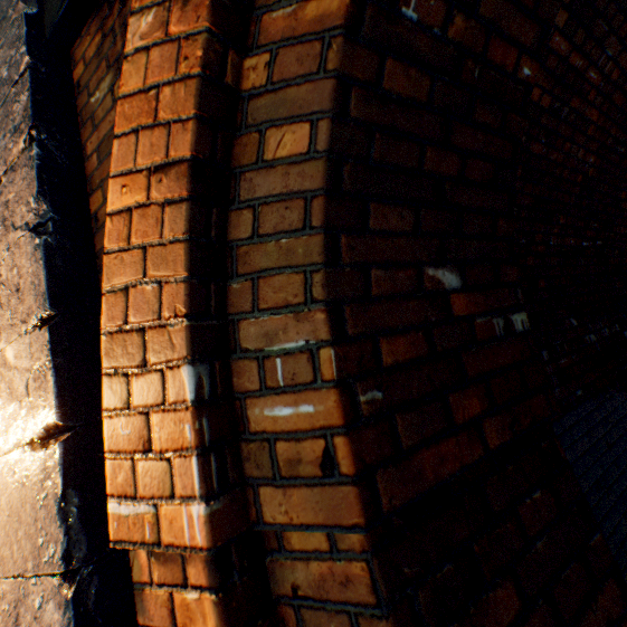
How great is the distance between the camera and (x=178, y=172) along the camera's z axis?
857 millimetres

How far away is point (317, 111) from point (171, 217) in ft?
1.41

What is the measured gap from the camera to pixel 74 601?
3.27ft

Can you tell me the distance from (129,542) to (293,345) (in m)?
0.66

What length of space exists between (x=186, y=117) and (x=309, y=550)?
3.41 ft

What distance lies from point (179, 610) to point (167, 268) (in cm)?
79

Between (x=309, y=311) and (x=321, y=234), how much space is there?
169 mm

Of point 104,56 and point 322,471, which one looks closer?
point 322,471

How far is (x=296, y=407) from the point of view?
796 mm

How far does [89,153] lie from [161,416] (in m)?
1.29

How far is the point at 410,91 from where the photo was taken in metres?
0.87

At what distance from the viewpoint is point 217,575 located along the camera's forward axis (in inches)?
30.8

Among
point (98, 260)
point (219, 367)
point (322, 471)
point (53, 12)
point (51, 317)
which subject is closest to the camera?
point (322, 471)

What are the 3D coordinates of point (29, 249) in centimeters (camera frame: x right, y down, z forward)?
(-107, -24, 131)

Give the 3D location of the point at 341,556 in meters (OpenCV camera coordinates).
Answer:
(0.06, 0.49, 0.76)

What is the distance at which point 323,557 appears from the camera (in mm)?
789

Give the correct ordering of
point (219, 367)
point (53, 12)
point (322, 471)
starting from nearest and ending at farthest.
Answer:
1. point (322, 471)
2. point (219, 367)
3. point (53, 12)

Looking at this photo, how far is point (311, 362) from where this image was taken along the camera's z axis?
78 cm

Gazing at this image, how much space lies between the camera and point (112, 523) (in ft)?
3.15

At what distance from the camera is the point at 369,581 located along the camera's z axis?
2.36ft

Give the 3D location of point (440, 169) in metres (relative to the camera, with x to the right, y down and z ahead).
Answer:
(0.36, -0.41, 0.99)

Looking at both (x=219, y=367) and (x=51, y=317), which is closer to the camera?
(x=219, y=367)
